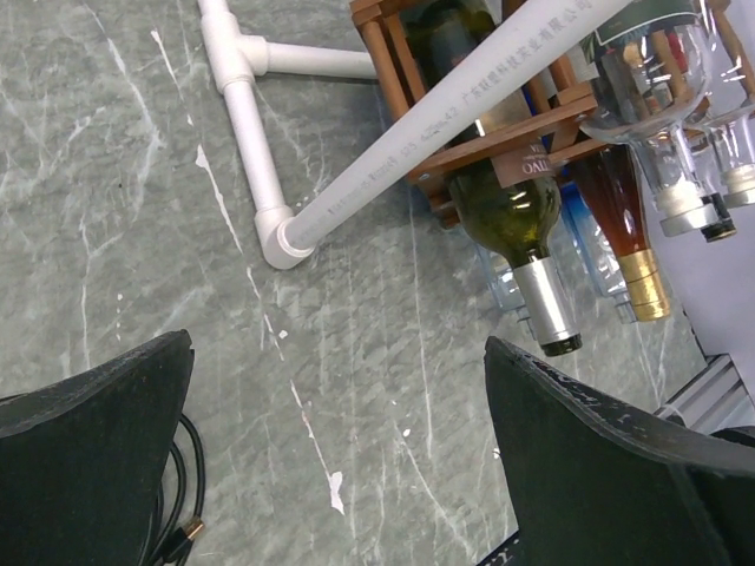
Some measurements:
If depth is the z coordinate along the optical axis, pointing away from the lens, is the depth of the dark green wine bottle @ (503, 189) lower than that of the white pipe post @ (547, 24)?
no
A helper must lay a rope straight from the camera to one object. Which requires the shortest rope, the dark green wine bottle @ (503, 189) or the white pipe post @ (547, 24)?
the white pipe post
